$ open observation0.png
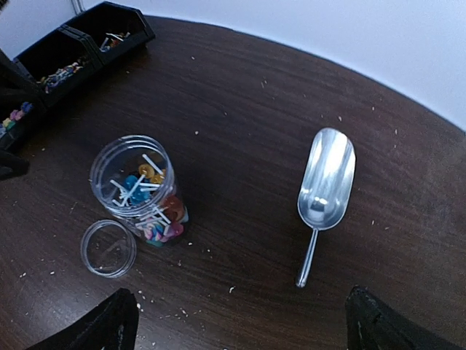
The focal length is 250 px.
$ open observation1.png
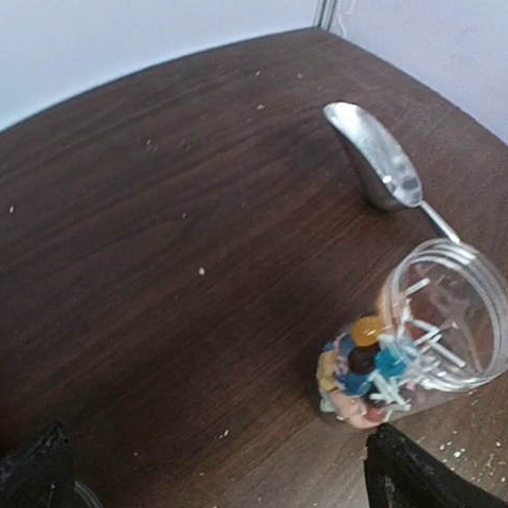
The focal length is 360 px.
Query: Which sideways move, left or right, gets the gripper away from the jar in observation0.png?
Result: Right.
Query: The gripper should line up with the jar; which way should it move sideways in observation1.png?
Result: Right.
